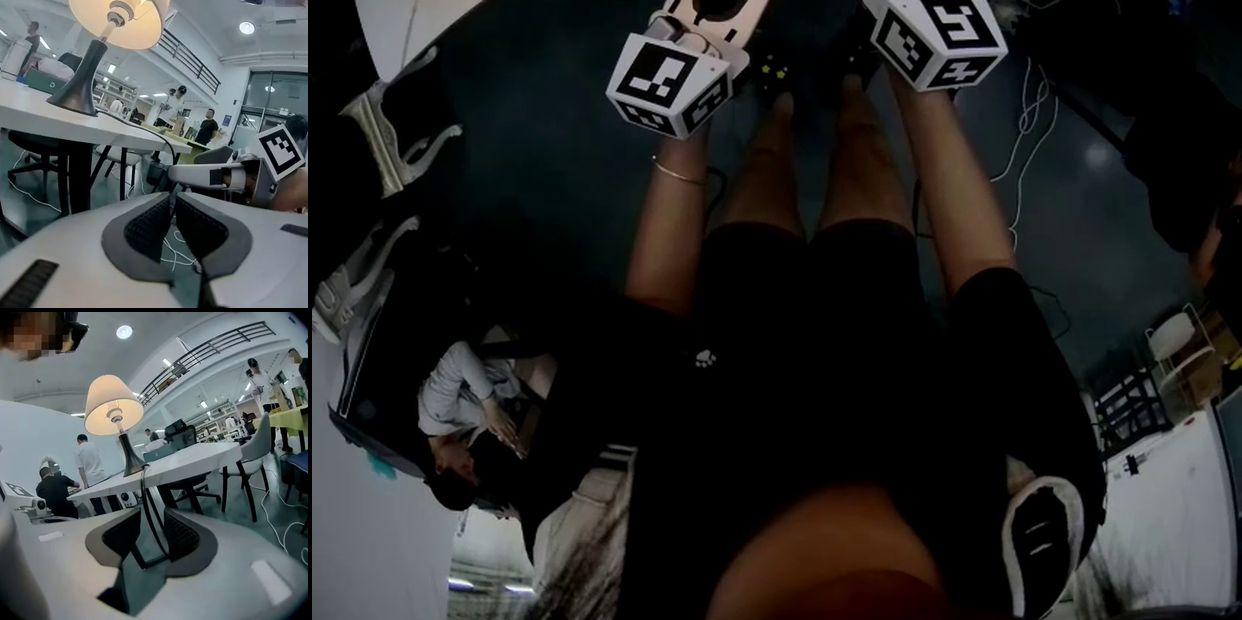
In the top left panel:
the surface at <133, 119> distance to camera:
10.4 ft.
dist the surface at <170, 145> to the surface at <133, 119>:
10.4 ft.
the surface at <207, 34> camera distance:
9.4 ft.
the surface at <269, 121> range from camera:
9.0 ft.
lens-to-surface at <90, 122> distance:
0.4 ft.
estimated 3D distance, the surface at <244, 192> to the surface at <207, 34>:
18.4 ft.
